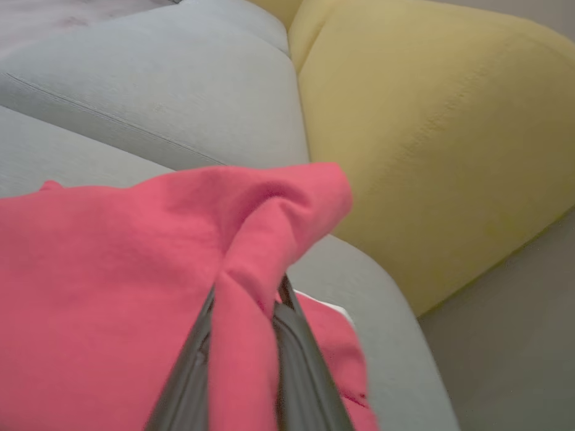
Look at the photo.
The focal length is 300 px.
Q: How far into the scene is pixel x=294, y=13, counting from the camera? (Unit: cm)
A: 228.0 centimeters
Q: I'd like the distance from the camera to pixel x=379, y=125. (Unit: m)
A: 0.509 meters
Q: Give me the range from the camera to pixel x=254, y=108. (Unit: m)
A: 0.673 meters
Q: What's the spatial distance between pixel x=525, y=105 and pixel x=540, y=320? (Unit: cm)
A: 31.3 centimeters
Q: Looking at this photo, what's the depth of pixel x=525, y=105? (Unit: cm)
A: 40.2 centimeters
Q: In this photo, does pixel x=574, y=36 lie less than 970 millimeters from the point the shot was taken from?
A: yep
